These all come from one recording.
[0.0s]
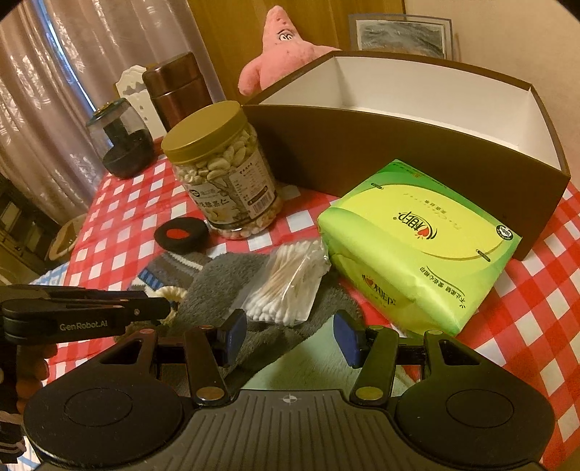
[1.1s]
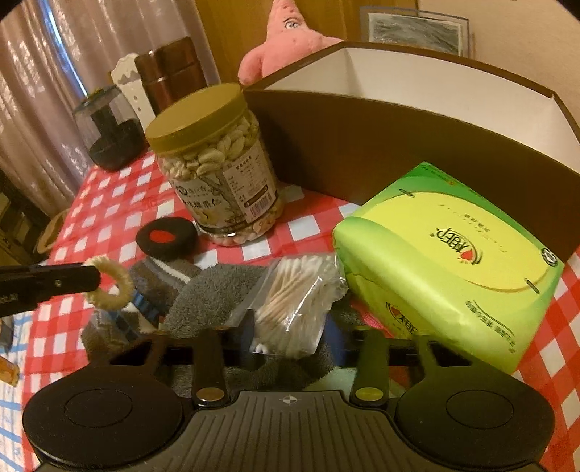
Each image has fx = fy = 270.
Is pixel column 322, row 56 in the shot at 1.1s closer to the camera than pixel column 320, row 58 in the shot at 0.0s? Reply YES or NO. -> YES
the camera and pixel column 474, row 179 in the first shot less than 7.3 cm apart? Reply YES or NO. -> NO
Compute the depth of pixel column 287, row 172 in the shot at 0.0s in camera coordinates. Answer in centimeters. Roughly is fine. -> approximately 34 cm
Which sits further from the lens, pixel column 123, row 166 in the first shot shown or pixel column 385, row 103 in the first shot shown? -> pixel column 123, row 166 in the first shot shown
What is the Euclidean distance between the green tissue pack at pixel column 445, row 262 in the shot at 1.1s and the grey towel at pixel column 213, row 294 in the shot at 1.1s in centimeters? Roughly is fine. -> approximately 16 cm
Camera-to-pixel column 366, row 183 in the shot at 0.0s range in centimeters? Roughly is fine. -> approximately 21 cm
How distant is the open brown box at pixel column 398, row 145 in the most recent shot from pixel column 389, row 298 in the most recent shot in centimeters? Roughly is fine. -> approximately 12 cm
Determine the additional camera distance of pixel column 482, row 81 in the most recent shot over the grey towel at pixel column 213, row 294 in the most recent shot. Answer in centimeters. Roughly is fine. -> approximately 4 cm
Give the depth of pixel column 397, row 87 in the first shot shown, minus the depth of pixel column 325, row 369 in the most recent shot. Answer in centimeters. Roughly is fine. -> 20 cm
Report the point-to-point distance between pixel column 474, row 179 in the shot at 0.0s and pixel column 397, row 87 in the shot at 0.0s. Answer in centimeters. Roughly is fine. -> approximately 28 cm
